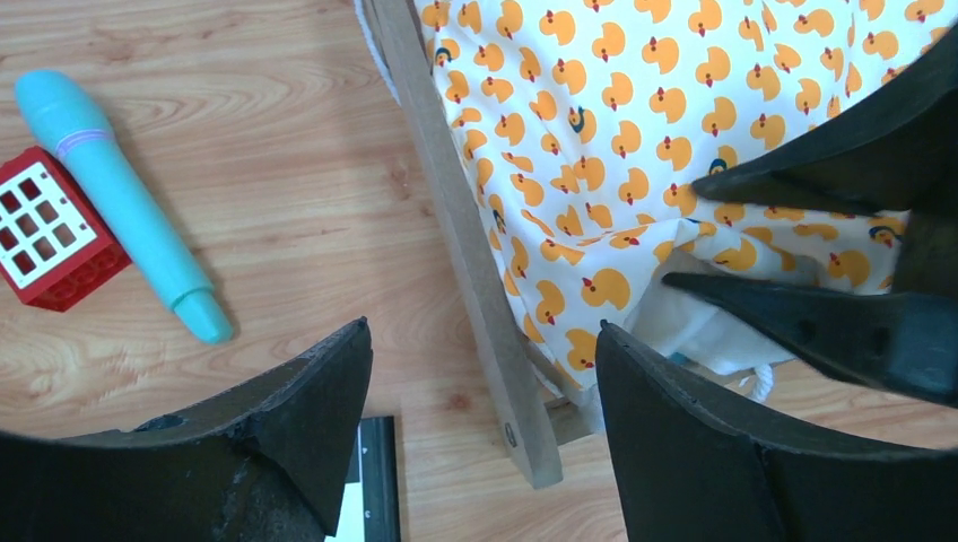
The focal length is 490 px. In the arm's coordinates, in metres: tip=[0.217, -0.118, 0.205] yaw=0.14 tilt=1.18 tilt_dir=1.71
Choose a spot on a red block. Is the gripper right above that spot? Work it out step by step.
Red block: at (61, 251)
Where the gripper would land: (479, 357)
Error right in the image ≈ -0.273 m
Error up in the image ≈ 0.076 m
Image right, in the arm's axes = (cos(yaw), sin(yaw)) = (cos(0.14), sin(0.14)) = (0.990, 0.140)
Image up, in the arm's axes = (-sin(yaw), cos(yaw)) = (-0.140, 0.990)
Move = error right × image right + error up × image up = -0.273 × (0.990, 0.140) + 0.076 × (-0.140, 0.990) = (-0.281, 0.037) m
Target = tip + move = (0.217, -0.118) + (-0.281, 0.037) = (-0.064, -0.081) m
Distance to move = √((-0.281)² + 0.037²) = 0.283 m
Lined up (within 0.02 m)? 0.283 ≥ 0.02, so no
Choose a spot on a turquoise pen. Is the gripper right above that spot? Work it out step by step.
Turquoise pen: at (64, 117)
Where the gripper would land: (479, 357)
Error right in the image ≈ -0.286 m
Error up in the image ≈ 0.169 m
Image right, in the arm's axes = (cos(yaw), sin(yaw)) = (cos(0.14), sin(0.14)) = (0.990, 0.140)
Image up, in the arm's axes = (-sin(yaw), cos(yaw)) = (-0.140, 0.990)
Move = error right × image right + error up × image up = -0.286 × (0.990, 0.140) + 0.169 × (-0.140, 0.990) = (-0.307, 0.127) m
Target = tip + move = (0.217, -0.118) + (-0.307, 0.127) = (-0.090, 0.009) m
Distance to move = √((-0.307)² + 0.127²) = 0.332 m
Lined up (within 0.02 m)? 0.332 ≥ 0.02, so no
